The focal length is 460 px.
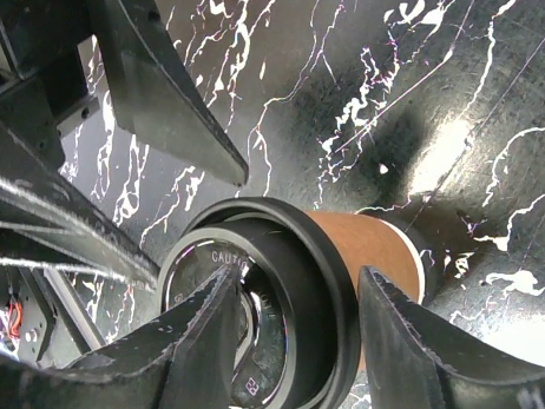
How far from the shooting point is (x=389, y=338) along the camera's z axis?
0.09m

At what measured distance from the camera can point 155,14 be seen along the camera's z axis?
7.93 inches

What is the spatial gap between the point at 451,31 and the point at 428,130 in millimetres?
45

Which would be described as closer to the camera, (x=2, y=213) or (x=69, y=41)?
(x=2, y=213)

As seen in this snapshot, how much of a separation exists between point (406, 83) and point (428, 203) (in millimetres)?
59

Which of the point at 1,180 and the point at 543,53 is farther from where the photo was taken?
the point at 543,53

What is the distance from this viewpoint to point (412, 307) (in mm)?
103

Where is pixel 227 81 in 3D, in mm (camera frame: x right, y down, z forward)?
(-29, -80, 305)

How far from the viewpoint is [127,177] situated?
38.9 centimetres

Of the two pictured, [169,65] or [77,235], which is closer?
[77,235]

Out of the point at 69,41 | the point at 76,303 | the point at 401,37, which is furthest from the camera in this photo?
the point at 76,303

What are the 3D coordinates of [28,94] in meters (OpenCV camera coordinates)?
(-0.097, -0.044, 0.192)

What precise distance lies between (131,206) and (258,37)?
0.18m

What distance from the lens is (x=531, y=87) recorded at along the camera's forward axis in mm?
183

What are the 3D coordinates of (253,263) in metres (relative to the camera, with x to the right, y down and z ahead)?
(-0.006, 0.019, 0.152)

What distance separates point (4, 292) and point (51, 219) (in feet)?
1.42

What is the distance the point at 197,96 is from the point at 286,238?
9.0 cm

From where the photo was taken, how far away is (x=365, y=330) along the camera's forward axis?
13.0 cm

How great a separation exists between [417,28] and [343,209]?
0.10 meters

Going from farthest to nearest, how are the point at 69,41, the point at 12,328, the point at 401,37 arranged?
the point at 12,328 → the point at 401,37 → the point at 69,41

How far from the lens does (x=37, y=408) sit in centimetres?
4.3

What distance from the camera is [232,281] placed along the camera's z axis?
130mm

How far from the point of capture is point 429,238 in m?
0.21
